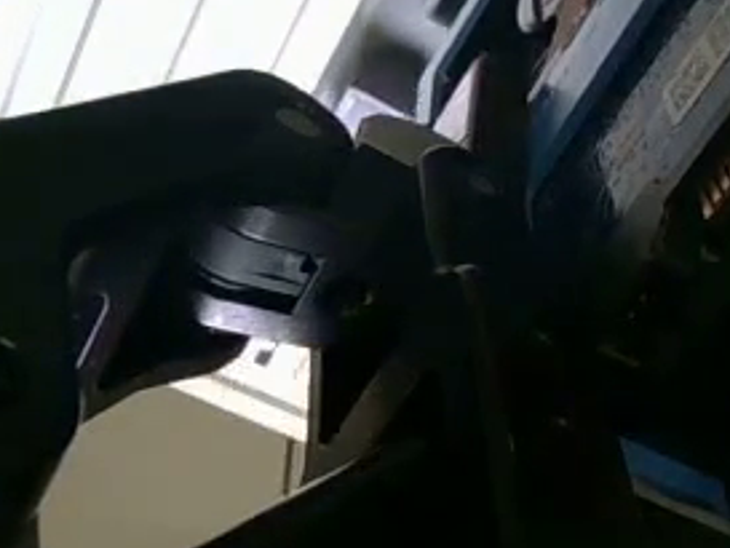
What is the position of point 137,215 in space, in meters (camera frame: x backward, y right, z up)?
(-0.089, -0.018, 0.005)

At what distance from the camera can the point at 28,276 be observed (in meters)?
0.078

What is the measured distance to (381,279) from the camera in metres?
0.107

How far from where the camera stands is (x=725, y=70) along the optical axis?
0.313 feet

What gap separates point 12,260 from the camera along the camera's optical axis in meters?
0.079

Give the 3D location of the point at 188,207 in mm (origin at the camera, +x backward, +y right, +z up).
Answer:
(-94, -15, 6)

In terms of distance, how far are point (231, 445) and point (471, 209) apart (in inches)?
62.67

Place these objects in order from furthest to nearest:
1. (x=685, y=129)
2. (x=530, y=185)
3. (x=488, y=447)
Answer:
1. (x=530, y=185)
2. (x=685, y=129)
3. (x=488, y=447)

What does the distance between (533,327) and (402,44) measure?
1.275 feet

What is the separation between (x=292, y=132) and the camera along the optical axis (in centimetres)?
10.5

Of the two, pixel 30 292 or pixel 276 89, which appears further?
pixel 276 89

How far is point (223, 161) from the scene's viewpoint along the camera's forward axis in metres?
0.097

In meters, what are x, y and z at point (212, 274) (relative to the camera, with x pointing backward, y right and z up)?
(-0.103, -0.014, 0.000)

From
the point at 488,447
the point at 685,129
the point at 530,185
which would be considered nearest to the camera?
the point at 488,447

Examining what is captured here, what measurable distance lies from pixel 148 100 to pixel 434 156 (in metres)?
0.031

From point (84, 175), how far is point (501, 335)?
0.118 ft

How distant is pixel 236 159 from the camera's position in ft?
0.321

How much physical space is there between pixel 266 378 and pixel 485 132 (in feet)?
1.522

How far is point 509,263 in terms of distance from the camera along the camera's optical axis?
10.3 cm

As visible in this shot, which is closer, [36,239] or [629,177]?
[36,239]

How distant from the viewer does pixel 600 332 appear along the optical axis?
10.2cm

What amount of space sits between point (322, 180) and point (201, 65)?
1.328 ft
